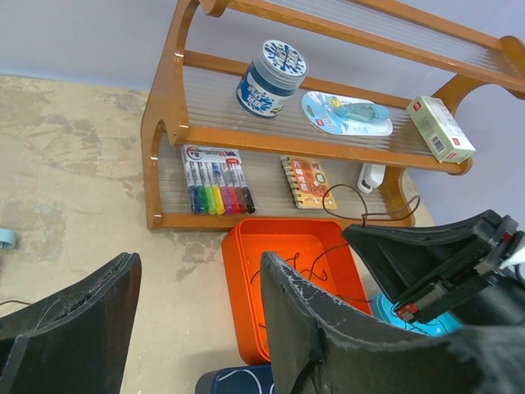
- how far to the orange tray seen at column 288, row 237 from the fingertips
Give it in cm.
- My estimate: 43.8cm.
